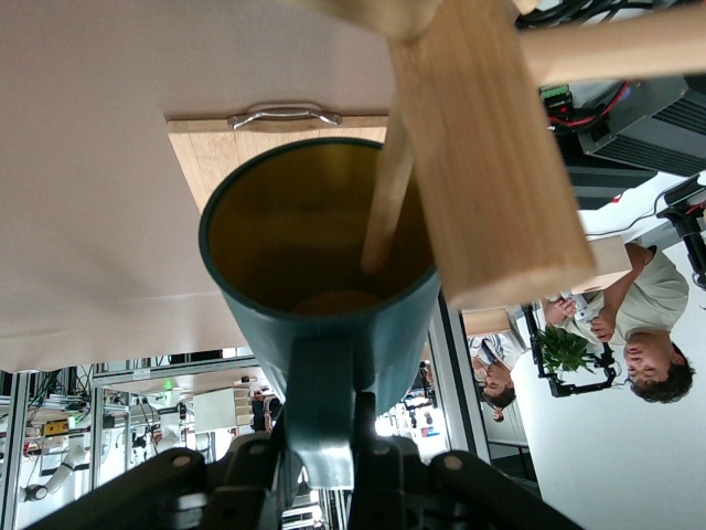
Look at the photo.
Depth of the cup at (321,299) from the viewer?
approximately 215 mm
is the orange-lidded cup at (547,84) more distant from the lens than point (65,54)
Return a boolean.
can't see any orange-lidded cup
